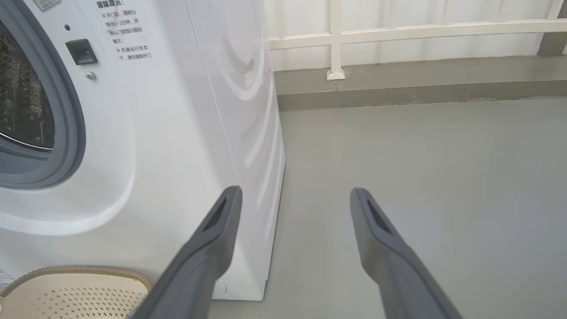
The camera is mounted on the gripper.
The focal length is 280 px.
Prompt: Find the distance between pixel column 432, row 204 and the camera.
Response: Estimated at 63.5 cm.

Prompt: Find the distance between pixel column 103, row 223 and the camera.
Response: Estimated at 38.3 cm.

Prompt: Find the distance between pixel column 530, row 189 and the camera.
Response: Estimated at 62.5 cm.

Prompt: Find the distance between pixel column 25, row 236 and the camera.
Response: Estimated at 42.7 cm.

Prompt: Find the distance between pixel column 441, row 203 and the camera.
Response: Estimated at 63.4 cm.

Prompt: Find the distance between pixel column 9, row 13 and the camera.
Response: Estimated at 23.0 cm.

